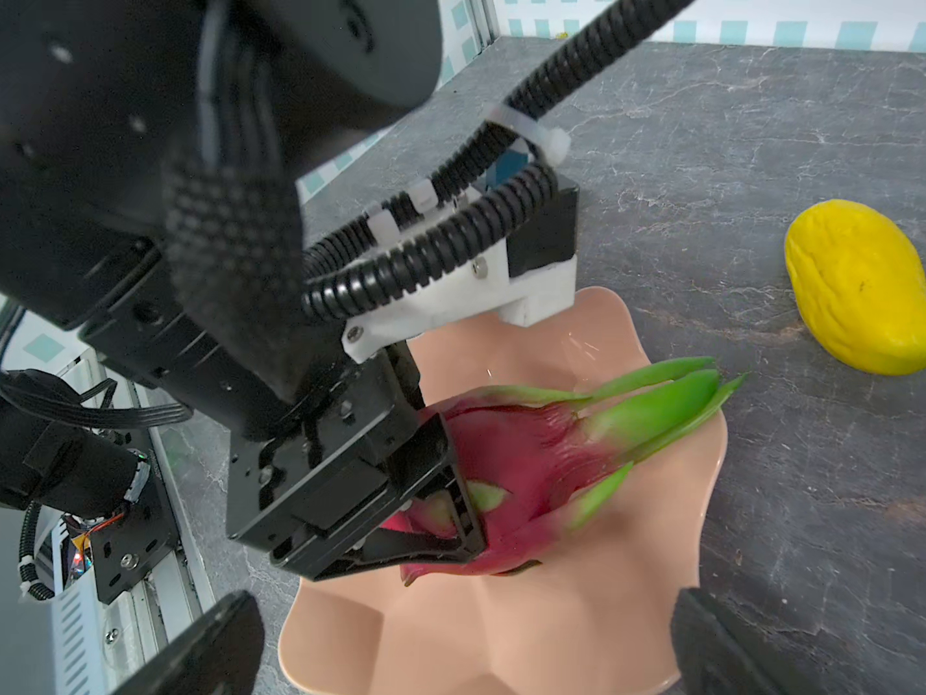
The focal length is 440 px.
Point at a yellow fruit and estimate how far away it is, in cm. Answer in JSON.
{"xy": [869, 310], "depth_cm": 23.1}
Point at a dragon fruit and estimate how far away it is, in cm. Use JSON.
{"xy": [549, 453], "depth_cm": 20.0}
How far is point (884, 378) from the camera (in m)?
0.253
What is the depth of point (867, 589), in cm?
20.6
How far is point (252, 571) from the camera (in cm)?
32.6
